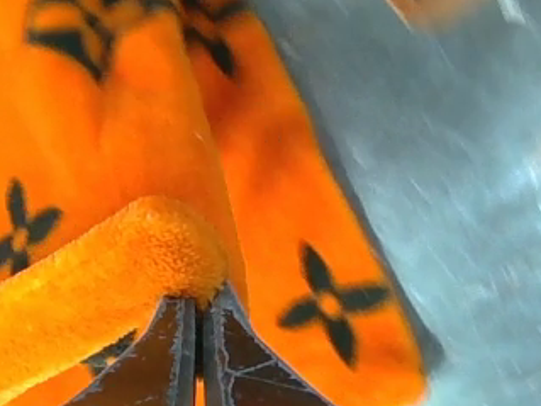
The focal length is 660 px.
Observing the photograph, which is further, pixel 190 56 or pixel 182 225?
pixel 190 56

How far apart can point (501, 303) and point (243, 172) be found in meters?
0.117

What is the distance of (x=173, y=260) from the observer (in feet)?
0.438

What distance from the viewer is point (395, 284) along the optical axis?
0.922 ft

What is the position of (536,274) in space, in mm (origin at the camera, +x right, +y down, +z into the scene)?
(101, 27, 260)

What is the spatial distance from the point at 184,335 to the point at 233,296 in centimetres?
2.6

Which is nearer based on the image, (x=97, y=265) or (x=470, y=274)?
(x=97, y=265)

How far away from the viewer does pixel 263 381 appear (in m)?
0.089

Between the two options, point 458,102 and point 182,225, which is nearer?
point 182,225

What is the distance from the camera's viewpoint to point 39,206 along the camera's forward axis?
0.320m

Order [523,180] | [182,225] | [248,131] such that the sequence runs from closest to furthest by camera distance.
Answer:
[182,225], [523,180], [248,131]

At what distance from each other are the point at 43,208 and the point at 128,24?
102 millimetres

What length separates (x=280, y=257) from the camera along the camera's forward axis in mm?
290

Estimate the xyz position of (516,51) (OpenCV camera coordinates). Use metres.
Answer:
(0.088, -0.054, 0.249)

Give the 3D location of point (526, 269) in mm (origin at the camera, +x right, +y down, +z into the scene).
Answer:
(97, 25, 261)

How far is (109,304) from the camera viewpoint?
0.140 metres

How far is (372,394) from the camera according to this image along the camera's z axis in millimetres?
282

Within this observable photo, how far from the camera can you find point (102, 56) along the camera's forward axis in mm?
289

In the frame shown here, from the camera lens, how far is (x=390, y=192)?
27.5cm

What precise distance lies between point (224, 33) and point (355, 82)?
2.38 inches

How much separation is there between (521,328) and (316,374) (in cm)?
8.5

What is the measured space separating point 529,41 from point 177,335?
0.635 ft

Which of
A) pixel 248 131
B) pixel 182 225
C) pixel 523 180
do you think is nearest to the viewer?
pixel 182 225
